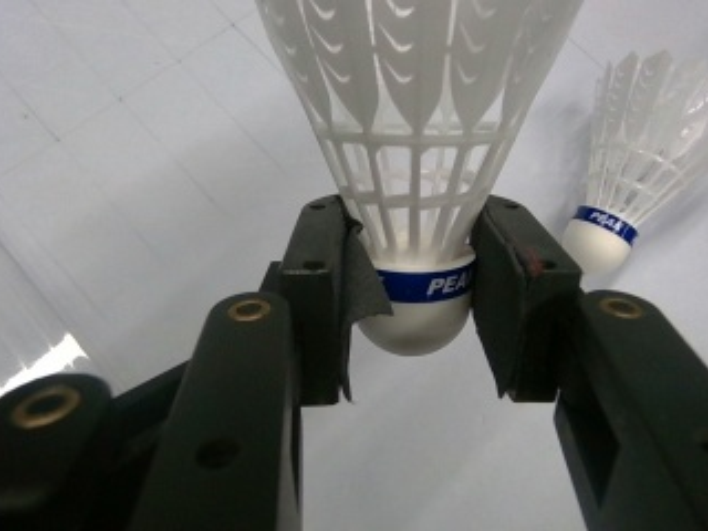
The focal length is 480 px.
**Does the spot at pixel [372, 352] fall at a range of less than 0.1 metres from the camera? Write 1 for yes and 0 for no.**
0

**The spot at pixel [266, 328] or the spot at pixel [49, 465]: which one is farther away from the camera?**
The spot at pixel [266, 328] is farther.

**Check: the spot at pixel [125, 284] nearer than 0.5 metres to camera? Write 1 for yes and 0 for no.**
1

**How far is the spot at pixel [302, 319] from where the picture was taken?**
Close to 0.082 metres.

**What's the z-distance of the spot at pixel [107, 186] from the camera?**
0.199 metres from the camera.

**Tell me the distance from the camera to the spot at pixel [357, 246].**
The spot at pixel [357, 246] sits about 0.097 metres away.

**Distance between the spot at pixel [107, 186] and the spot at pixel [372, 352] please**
Best guess: 0.126 metres.

